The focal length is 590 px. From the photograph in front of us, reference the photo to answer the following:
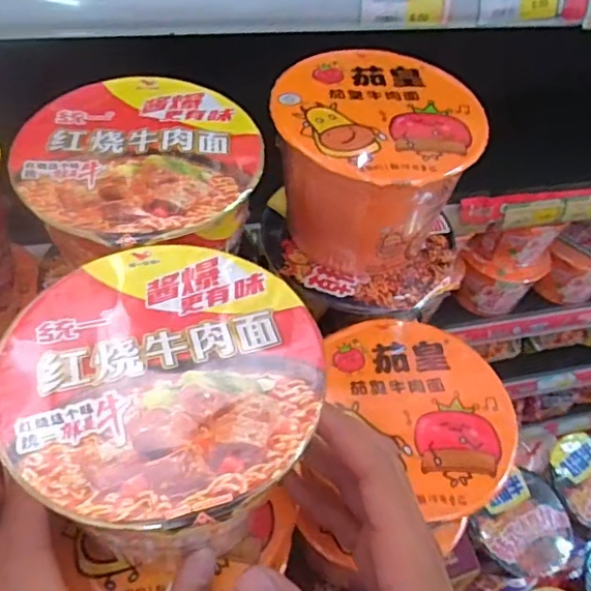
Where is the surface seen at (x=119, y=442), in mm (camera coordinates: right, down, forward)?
(-66, 55, 227)

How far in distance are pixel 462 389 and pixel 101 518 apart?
24.1cm

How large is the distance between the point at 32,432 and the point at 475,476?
9.19 inches

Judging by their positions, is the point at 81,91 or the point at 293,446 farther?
the point at 81,91

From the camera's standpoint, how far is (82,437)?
22.6 centimetres

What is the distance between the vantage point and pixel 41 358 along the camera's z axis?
24.6 centimetres

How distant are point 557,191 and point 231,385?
2.207 feet

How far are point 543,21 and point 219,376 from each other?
1.658ft

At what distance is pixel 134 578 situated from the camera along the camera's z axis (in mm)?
292

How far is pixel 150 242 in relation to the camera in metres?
0.289

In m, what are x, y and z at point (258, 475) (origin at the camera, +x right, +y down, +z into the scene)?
(-0.014, 0.066, 0.221)

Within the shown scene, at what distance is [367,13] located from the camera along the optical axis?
51.0 centimetres

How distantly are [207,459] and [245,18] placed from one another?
0.442 meters

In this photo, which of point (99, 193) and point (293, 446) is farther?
point (99, 193)

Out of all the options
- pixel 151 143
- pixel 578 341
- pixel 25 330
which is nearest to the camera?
pixel 25 330

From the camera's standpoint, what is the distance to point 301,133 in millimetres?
346

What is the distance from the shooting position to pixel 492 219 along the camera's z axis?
0.759m

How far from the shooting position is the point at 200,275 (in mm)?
283

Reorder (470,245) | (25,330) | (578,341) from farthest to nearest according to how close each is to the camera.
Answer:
(578,341) → (470,245) → (25,330)

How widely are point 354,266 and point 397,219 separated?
59 millimetres

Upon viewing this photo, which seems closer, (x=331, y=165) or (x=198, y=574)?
(x=198, y=574)

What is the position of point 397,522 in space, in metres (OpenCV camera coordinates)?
(0.044, 0.097, 0.259)

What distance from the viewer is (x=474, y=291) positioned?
0.937m
